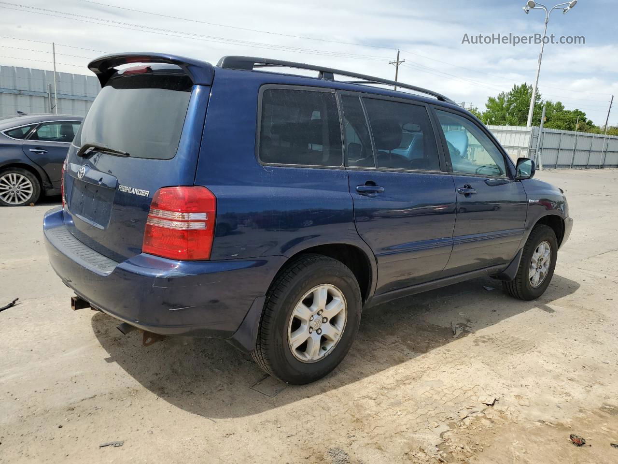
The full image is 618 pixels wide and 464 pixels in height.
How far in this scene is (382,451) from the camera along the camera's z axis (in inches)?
97.7

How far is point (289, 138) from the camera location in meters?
2.91

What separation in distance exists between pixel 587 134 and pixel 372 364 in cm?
3747

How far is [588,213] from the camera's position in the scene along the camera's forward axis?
1145cm

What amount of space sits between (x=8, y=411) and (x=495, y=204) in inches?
148

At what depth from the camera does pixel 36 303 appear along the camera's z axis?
403 cm

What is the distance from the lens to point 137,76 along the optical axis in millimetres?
2979

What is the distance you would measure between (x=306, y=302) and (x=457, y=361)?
1.30m

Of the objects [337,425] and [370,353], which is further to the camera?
[370,353]

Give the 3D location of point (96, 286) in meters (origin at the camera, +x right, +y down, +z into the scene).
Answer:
(-1.15, 0.30, 2.67)

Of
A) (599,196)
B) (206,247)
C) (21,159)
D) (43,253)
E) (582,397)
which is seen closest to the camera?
(206,247)

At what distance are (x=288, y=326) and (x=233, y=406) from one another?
543 millimetres

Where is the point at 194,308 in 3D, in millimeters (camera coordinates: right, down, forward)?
(-575, 383, 2484)

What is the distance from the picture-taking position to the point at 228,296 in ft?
8.41

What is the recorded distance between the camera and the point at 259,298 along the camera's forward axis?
8.82 ft

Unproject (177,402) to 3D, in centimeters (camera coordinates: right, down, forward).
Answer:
(-75, 97, 281)

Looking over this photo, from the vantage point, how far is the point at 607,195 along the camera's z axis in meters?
15.8

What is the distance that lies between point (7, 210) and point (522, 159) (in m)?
7.53

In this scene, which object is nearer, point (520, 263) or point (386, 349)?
point (386, 349)

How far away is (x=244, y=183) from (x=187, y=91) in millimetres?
582

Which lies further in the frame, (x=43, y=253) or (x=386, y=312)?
(x=43, y=253)

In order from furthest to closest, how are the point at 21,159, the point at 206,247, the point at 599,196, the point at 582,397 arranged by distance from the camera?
the point at 599,196
the point at 21,159
the point at 582,397
the point at 206,247

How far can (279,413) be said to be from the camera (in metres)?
2.77
